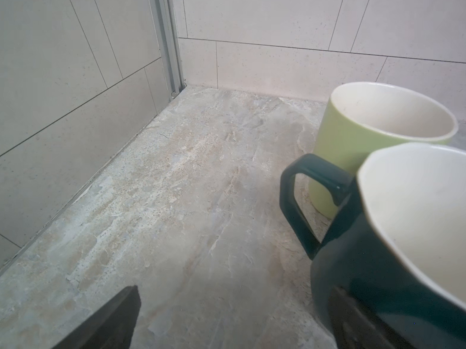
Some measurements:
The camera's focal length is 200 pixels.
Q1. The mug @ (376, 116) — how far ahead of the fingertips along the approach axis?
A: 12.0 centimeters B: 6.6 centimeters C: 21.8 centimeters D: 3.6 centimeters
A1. A

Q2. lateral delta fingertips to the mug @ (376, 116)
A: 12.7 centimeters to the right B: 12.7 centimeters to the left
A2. A

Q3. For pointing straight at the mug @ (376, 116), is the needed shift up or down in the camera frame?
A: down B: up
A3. B

